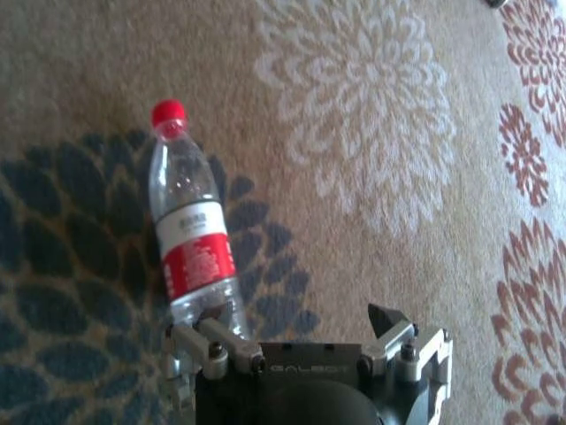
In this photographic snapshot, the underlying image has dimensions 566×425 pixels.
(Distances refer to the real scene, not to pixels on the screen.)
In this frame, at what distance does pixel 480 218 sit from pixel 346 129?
0.33 meters

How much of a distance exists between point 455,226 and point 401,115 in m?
0.18

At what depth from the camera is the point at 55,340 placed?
234mm

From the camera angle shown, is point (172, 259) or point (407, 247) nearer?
point (172, 259)

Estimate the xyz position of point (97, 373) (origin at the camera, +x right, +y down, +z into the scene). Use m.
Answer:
(-0.159, 0.100, 0.242)

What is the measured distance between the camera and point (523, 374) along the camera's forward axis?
514 millimetres

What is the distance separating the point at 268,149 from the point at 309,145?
6.5 cm

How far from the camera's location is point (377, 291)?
40.0cm

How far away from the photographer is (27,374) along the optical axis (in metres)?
0.22

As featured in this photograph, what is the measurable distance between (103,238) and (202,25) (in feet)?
0.74

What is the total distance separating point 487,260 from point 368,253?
296 mm

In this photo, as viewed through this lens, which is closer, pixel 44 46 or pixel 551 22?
pixel 44 46

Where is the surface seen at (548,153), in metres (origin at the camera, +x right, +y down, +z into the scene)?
(0.711, -0.124, 0.771)

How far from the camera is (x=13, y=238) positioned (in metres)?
0.23

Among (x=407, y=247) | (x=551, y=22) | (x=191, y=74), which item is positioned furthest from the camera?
(x=551, y=22)

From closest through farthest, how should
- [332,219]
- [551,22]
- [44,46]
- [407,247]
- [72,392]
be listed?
[72,392] < [44,46] < [332,219] < [407,247] < [551,22]

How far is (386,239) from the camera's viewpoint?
1.406ft

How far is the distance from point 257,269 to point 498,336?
45.9 centimetres

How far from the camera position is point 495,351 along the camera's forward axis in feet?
1.61

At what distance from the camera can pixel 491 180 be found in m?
0.60

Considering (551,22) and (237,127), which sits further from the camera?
(551,22)

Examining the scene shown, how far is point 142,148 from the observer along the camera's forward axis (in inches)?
11.66

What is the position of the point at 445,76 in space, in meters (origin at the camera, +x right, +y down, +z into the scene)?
(0.339, -0.220, 0.607)
